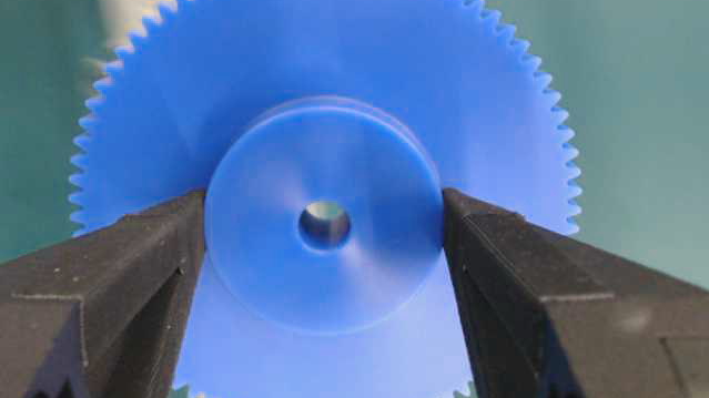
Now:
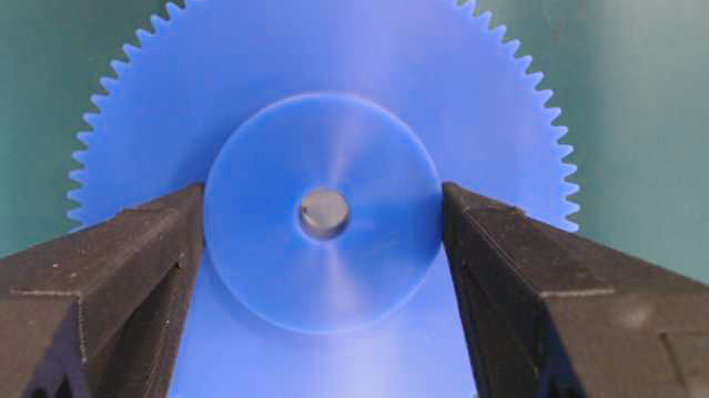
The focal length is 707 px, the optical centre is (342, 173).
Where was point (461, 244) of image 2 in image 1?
on the gripper
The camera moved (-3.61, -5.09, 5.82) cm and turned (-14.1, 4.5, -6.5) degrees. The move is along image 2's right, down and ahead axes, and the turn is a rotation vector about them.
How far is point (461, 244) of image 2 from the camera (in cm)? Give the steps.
Same point in image 1: it moves with the camera, so can't triangulate
Estimated depth ≈ 13.0 cm
